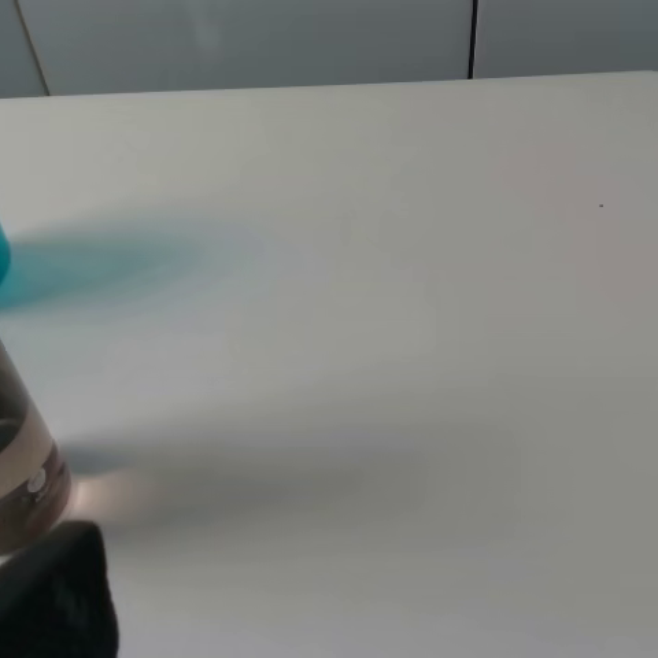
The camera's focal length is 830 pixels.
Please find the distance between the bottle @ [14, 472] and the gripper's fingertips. I'd put it at 0.291 metres.
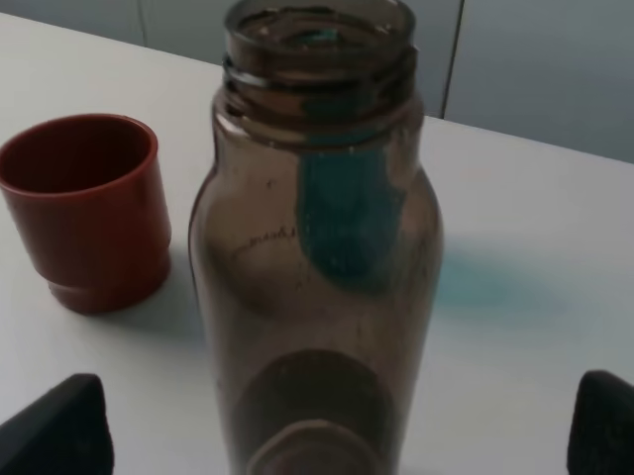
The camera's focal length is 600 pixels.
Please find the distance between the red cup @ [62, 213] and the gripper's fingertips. I'd put it at 0.205 metres.
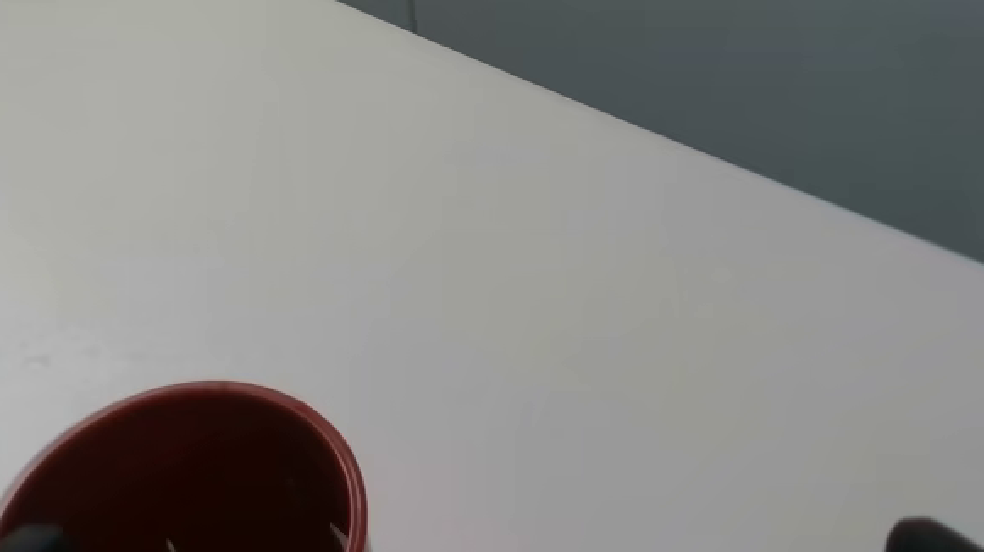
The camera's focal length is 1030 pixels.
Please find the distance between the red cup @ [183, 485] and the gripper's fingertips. I'd put it at 0.187 metres.
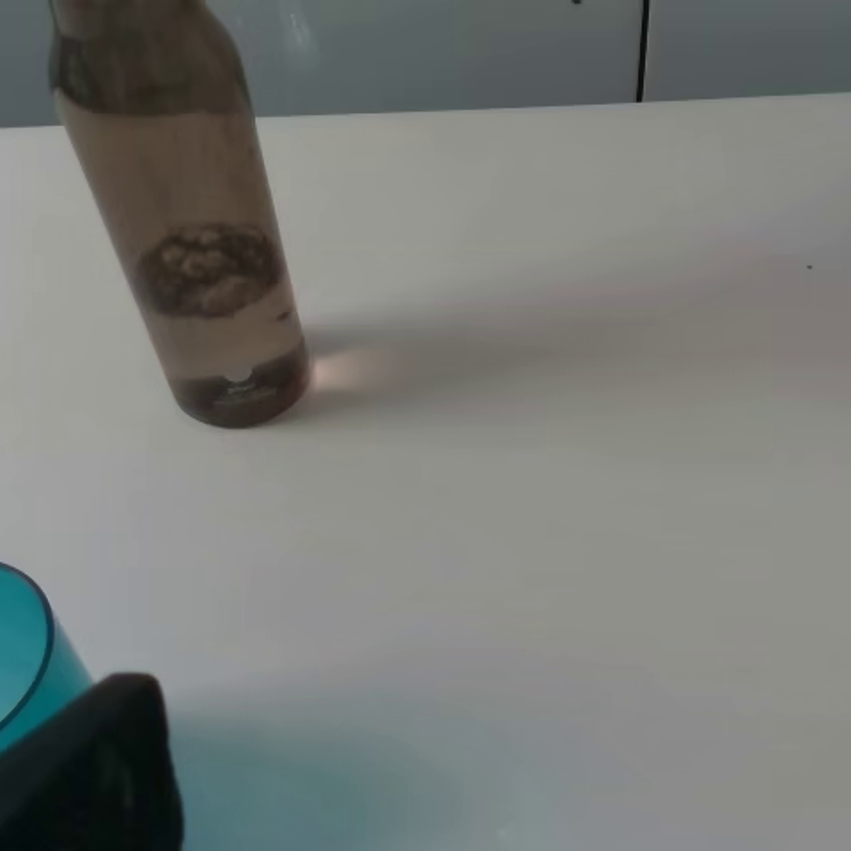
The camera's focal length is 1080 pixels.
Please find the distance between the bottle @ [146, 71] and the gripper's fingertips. I'd put it at 0.297 metres.
